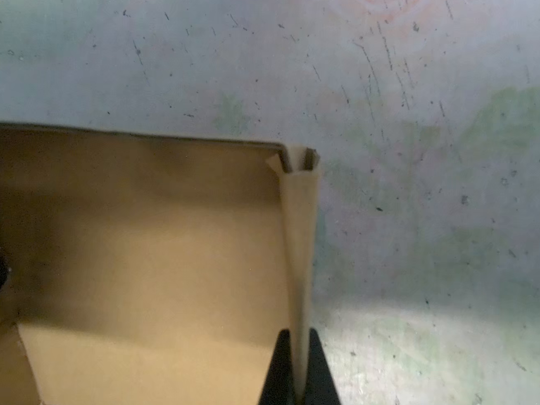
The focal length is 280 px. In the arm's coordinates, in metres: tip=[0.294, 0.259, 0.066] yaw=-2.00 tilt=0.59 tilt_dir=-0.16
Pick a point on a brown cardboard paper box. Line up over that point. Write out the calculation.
Brown cardboard paper box: at (152, 237)
Spot straight below the gripper: (310, 297)
Gap right in the picture ≈ -0.072 m
Gap up in the picture ≈ 0.031 m
Picture right, in the arm's axes = (cos(yaw), sin(yaw)) = (cos(-2.00), sin(-2.00)) = (-0.416, -0.909)
Picture up, in the arm's axes = (-sin(yaw), cos(yaw)) = (0.909, -0.416)
Move = gap right × picture right + gap up × picture up = -0.072 × (-0.416, -0.909) + 0.031 × (0.909, -0.416) = (0.058, 0.053) m
New position = tip + move = (0.294, 0.259) + (0.058, 0.053) = (0.352, 0.312) m
Distance to move = √(0.058² + 0.053²) = 0.079 m
Lined up already (within 0.02 m)? 0.079 ≥ 0.02, so no
